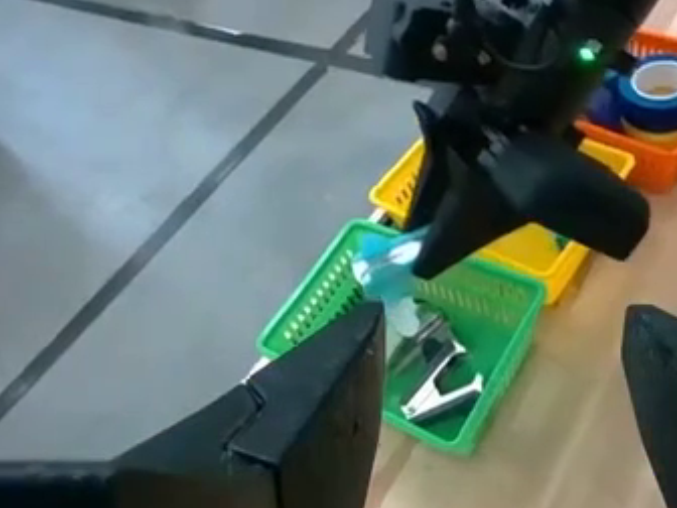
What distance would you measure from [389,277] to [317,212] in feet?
4.80

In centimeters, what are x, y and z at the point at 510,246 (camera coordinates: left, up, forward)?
(-12.6, 0.5, 46.4)

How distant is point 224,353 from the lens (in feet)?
5.36

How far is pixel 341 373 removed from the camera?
80 mm

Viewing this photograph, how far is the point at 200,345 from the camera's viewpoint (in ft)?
5.51

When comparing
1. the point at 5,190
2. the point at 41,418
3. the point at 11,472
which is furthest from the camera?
the point at 5,190

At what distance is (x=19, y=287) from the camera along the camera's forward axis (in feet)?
6.81

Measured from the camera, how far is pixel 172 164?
2.19 meters

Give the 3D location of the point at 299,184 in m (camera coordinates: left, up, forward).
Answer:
(0.104, 0.200, 1.907)

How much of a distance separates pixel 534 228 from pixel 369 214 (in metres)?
1.28

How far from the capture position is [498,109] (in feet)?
0.93

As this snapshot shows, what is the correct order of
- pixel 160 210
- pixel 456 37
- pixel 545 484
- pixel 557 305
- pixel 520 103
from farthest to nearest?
pixel 160 210, pixel 557 305, pixel 545 484, pixel 520 103, pixel 456 37

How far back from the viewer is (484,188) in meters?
0.30

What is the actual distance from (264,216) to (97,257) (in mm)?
525

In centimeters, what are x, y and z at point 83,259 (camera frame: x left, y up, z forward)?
(73.2, -1.2, 205.7)

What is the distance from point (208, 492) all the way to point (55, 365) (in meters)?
1.93

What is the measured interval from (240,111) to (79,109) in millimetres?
751

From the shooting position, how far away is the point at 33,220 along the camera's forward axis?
2269 millimetres

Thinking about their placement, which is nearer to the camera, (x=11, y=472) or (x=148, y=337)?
(x=11, y=472)

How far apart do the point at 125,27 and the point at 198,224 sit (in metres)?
1.41

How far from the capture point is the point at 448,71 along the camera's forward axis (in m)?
0.27

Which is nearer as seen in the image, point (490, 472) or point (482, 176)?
point (482, 176)
